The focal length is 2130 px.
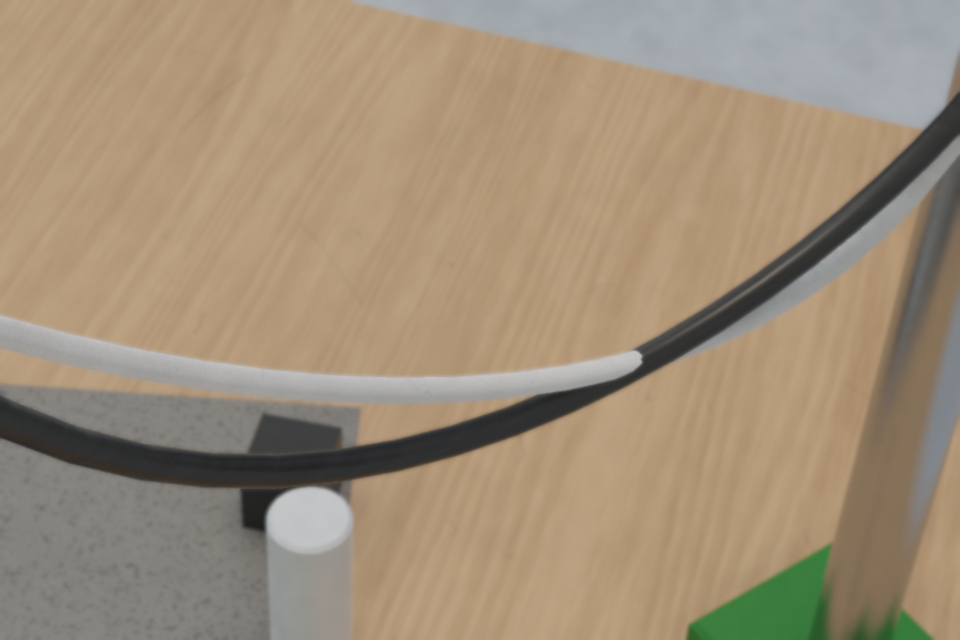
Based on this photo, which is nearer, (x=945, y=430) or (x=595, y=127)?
(x=945, y=430)

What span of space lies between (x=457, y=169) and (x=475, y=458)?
6.41 inches

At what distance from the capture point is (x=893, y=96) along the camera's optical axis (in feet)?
6.569

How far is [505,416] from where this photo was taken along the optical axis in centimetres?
49.0

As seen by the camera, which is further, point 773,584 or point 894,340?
point 773,584

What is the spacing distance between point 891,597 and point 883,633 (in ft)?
0.063

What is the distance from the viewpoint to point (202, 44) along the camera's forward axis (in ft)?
3.119

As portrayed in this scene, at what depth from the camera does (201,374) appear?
0.414 m

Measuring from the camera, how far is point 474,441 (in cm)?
48.5

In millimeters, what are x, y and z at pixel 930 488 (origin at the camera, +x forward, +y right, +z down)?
(628, 133, 50)

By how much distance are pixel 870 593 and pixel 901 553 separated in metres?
0.020

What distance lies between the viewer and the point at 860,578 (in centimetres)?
65.6

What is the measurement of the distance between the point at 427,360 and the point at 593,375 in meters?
0.321

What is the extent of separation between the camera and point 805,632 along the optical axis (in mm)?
712

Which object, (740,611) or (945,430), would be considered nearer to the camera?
(945,430)

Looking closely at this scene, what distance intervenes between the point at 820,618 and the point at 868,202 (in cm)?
20.0

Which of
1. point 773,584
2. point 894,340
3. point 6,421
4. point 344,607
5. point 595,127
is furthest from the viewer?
point 595,127

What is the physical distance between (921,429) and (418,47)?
1.351 ft

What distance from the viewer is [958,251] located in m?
0.559

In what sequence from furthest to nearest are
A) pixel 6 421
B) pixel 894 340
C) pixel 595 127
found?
pixel 595 127
pixel 894 340
pixel 6 421

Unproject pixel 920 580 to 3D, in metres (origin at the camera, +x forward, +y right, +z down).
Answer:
(0.751, 0.155, 0.092)

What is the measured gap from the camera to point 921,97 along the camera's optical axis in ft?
6.572

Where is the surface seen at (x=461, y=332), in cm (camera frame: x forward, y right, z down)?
(82.8, -0.7, 0.5)
